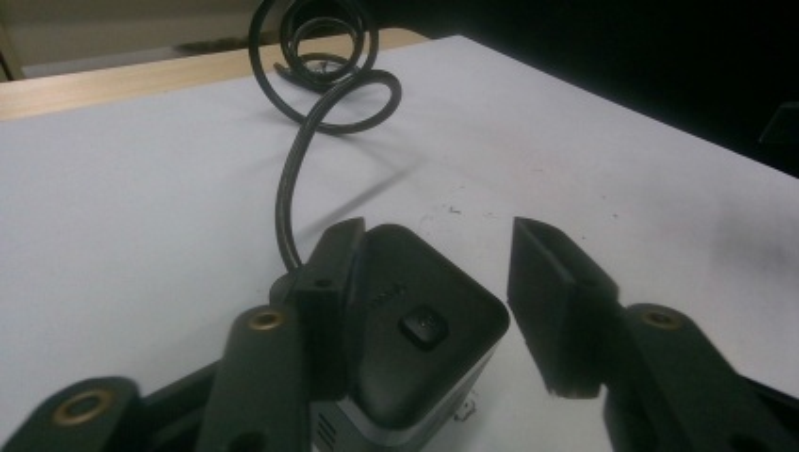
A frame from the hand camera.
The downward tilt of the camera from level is 41°.
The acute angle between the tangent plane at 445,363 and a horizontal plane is 2°.
